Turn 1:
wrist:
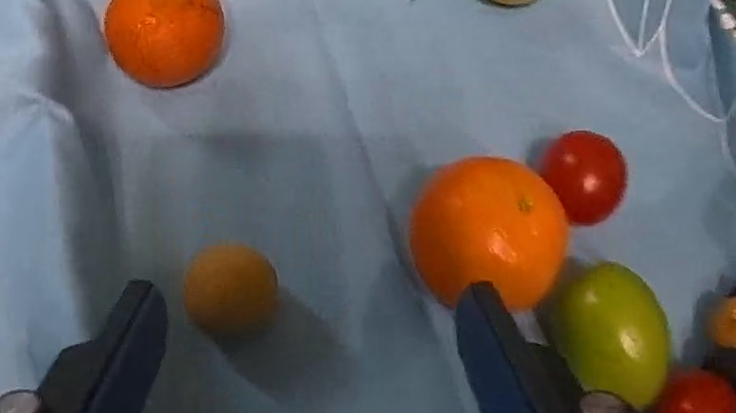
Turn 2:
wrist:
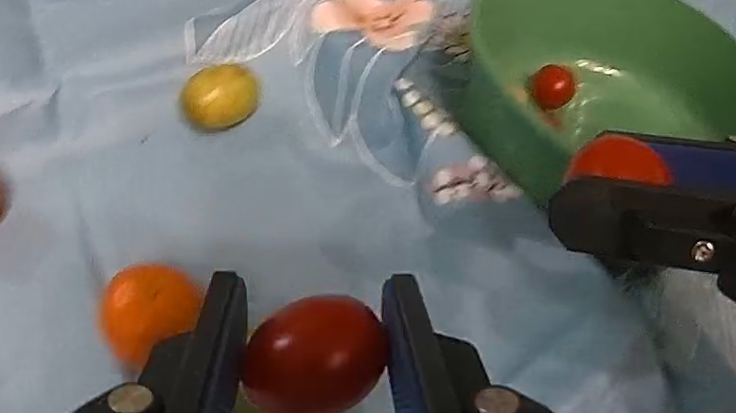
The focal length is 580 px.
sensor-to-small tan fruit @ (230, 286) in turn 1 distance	0.15m
